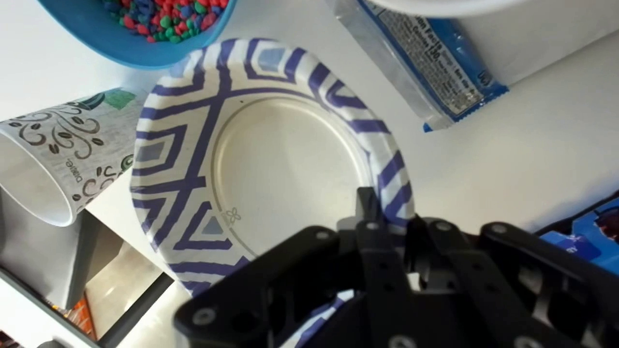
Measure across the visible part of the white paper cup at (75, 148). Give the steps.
Physical size: about 7.8 cm
Edge pixels: (62, 104), (90, 200)
Apparent size = sqrt((90 - 62)^2 + (200 - 104)^2) = 100 px
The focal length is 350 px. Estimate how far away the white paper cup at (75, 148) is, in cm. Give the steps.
Depth = focal length * physical size / apparent size = 350 * 7.8 / 100 = 27.3 cm
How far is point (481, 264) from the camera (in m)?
0.096
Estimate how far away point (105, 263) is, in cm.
160.3
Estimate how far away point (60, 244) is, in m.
1.268
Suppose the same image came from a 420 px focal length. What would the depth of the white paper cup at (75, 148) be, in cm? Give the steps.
Depth = focal length * physical size / apparent size = 420 * 7.8 / 100 = 32.8 cm
